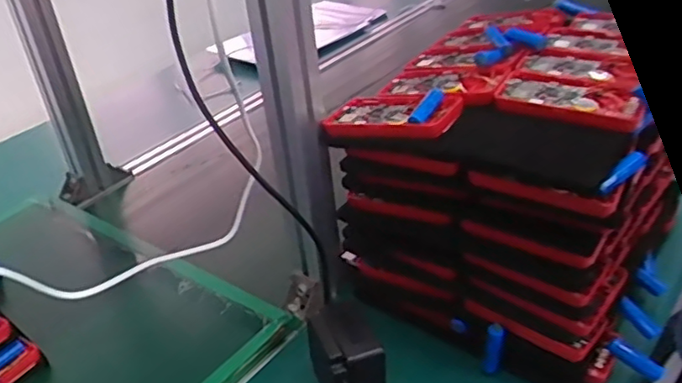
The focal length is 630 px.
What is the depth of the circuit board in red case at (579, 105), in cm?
55.8
